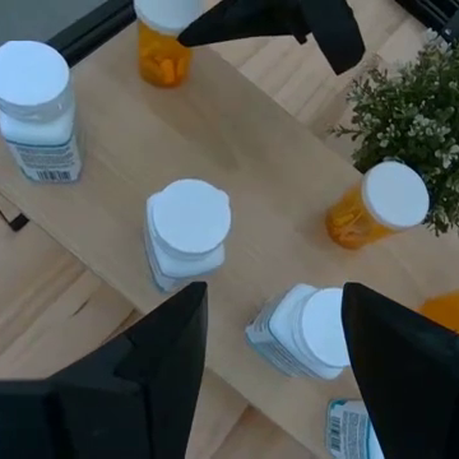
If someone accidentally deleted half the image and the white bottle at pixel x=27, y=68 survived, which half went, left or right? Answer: right
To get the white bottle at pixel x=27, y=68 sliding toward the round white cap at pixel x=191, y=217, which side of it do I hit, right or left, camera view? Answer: left
